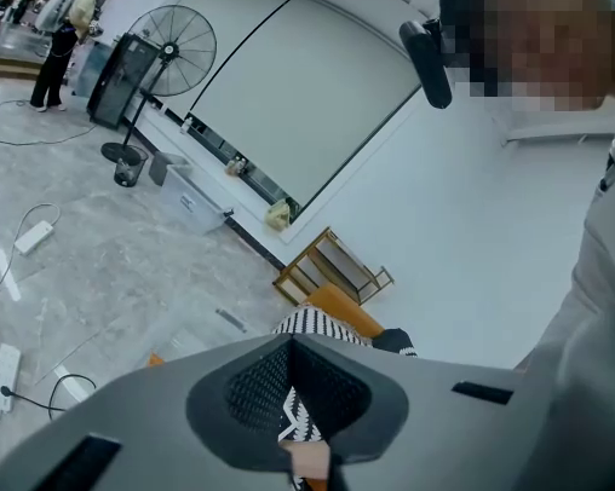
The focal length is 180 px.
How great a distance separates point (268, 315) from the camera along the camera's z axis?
4.263 ft

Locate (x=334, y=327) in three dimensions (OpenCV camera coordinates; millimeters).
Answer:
(172, 506, 1081)

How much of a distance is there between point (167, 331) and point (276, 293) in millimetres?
954

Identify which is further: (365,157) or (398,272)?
(398,272)

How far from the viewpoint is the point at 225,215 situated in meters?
1.415

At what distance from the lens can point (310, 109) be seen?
1.470 metres

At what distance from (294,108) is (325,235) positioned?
1.240 metres

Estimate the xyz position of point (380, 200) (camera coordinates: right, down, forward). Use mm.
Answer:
(650, -399, 1547)

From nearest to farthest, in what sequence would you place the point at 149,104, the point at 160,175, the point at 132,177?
the point at 132,177, the point at 160,175, the point at 149,104

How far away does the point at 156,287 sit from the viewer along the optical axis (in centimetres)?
80.1

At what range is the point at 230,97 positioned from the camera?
4.849ft

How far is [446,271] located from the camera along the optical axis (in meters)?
1.235

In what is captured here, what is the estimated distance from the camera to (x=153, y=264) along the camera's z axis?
34.12 inches

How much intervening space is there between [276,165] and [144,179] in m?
1.252

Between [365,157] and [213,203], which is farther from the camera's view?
[213,203]

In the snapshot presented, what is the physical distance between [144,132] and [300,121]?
5.993 ft

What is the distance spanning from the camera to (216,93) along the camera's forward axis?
146.9 centimetres

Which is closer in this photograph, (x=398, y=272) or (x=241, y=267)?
(x=241, y=267)

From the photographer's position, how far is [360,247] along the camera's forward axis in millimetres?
1698

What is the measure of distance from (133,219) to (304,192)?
1437mm

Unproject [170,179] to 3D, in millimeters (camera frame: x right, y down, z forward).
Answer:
(-1102, -534, 1204)

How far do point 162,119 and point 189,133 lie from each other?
0.392 meters

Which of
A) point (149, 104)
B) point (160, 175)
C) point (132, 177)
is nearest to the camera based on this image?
point (132, 177)
